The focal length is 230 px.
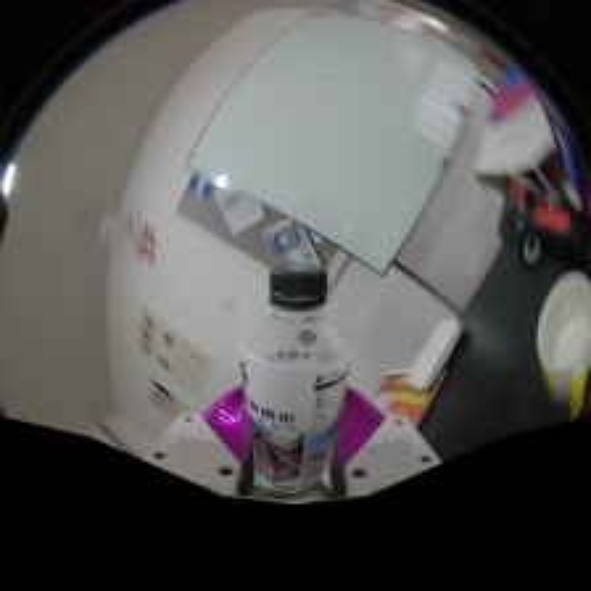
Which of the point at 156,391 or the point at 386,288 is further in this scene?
the point at 156,391

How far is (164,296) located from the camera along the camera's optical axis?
145.2cm

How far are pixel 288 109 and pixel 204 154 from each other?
0.386 meters

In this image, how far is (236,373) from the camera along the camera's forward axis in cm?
148.7

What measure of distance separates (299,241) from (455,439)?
103.4cm

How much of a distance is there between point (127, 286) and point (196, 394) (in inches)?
42.36

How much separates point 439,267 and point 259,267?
3.032 feet

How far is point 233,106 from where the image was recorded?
667 mm

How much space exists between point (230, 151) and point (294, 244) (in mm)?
545

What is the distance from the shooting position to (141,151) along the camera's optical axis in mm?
1177

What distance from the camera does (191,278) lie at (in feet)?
4.429

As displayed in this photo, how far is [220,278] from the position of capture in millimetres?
1298

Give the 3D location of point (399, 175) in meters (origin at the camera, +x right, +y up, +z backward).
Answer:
(0.303, 0.348, -0.559)

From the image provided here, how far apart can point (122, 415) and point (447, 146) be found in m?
4.584

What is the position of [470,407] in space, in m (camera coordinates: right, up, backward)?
(0.235, -0.152, -0.209)

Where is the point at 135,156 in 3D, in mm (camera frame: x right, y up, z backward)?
(-1243, 1069, -1195)

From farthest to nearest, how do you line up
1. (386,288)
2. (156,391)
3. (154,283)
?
1. (156,391)
2. (154,283)
3. (386,288)

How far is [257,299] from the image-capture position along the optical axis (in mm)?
1281

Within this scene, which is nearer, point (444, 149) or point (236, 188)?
point (444, 149)

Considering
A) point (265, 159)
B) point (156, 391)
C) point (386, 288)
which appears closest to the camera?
point (265, 159)

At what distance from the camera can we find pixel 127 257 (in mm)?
1453

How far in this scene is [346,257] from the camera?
1.075 metres

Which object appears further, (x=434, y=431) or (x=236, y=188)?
(x=236, y=188)
